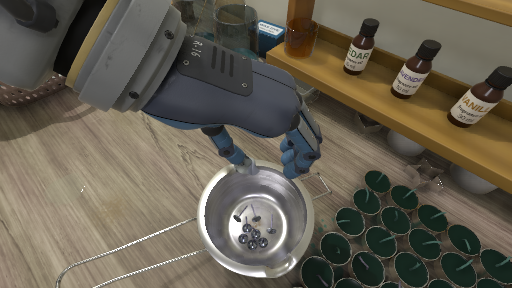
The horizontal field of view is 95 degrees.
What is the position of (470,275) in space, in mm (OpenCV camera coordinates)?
(248, 152, 273)

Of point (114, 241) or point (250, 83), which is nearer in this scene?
point (250, 83)

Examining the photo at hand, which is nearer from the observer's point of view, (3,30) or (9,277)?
(3,30)

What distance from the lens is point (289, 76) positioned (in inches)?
6.08

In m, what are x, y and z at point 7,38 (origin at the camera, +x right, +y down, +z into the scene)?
(-0.081, -0.034, 0.076)

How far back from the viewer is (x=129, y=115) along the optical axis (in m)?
0.437

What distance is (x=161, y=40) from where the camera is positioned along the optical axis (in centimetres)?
9.8

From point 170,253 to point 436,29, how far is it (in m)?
0.527

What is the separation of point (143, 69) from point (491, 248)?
17.24 inches

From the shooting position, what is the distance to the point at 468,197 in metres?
0.345

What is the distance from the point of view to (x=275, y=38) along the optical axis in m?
0.492

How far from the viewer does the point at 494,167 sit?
0.957ft

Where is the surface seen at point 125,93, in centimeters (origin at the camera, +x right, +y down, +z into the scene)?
(-5.6, -2.2, 10.2)

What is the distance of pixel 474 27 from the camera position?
1.162ft

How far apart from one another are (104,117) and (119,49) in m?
0.413

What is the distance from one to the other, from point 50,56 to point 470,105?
41.4 centimetres

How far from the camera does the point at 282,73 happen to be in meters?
0.151

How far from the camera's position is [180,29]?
0.359 ft

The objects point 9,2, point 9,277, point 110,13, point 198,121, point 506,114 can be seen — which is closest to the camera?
point 9,2

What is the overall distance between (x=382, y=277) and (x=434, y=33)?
1.277ft

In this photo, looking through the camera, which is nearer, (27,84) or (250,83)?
(27,84)

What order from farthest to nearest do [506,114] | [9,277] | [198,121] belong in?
[506,114] > [9,277] > [198,121]

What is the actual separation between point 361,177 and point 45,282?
1.421 feet
